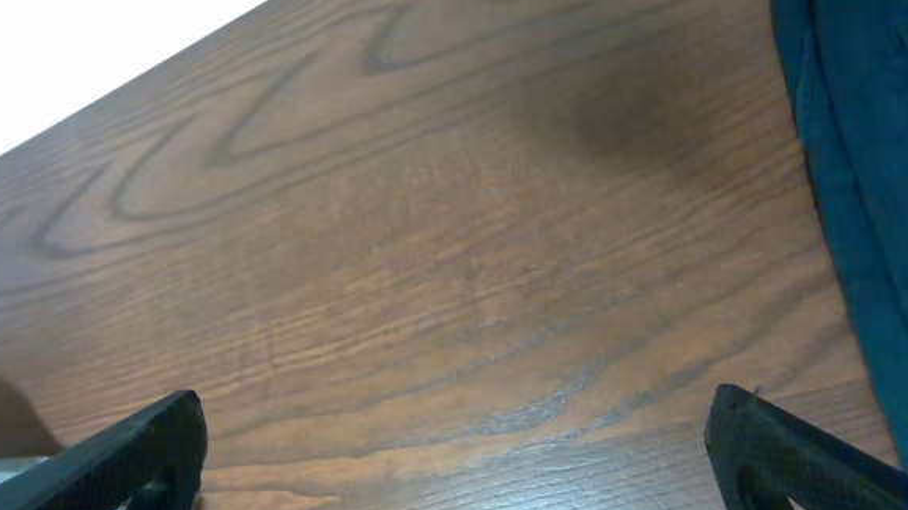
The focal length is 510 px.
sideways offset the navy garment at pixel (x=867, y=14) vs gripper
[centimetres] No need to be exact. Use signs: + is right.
19

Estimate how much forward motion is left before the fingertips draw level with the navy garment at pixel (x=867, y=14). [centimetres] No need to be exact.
19

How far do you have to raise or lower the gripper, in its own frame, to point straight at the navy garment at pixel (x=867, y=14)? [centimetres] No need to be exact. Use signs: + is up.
7

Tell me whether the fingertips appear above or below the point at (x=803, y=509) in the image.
above

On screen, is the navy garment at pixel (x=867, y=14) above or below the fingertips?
above

